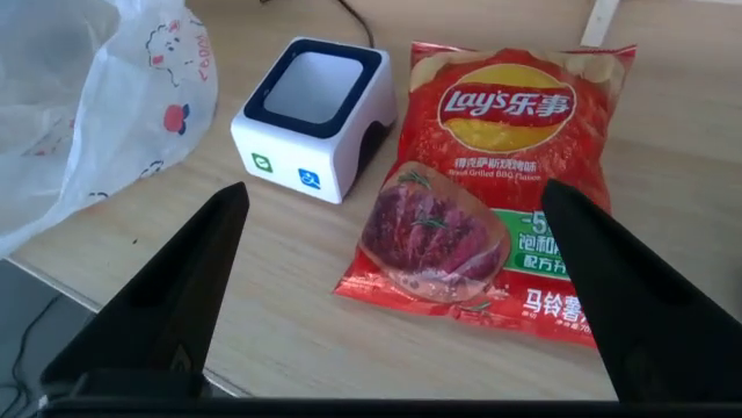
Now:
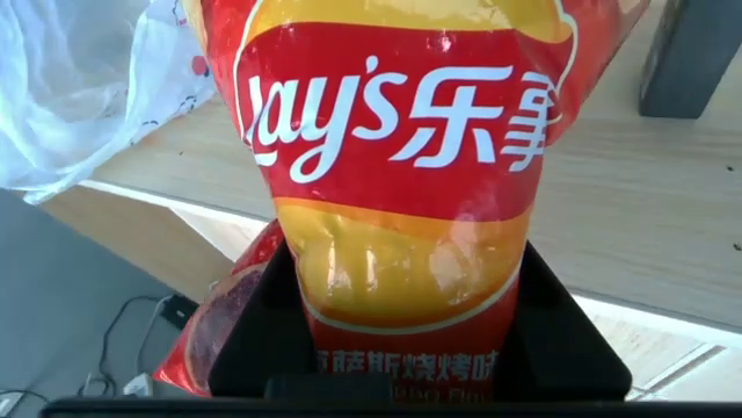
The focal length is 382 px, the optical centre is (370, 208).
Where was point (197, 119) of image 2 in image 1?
[161, 189]
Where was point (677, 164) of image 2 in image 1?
out of view
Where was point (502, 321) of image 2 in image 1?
on the gripper
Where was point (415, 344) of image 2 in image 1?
moved
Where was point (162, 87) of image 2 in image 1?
[119, 149]
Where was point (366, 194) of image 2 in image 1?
moved
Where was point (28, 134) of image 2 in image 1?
out of view
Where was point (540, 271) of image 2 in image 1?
on the gripper
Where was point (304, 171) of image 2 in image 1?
moved
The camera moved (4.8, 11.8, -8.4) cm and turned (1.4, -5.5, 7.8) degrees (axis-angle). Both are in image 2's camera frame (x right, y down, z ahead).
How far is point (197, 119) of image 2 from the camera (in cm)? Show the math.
Match in image 1: (161, 189)
Lens distortion: small
With the camera's turn undone = (161, 189) rotated by (-1.4, 5.5, -7.8) degrees = (206, 224)
Shift in y = 224 - 119 = 105 px
Pixels from centre = 224 - 208 = 16 px
Depth = (focal length * move down - pixels from centre * move ahead) / shift = (382 * 11.8 - 16 * (-8.4)) / 105 = (4507.6 - (-134.4)) / 105 = 4642 / 105 = 44.2 cm
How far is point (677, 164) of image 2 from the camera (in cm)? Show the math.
Match in image 1: out of view, so can't triangulate
Estimated depth ≈ 25.1 cm
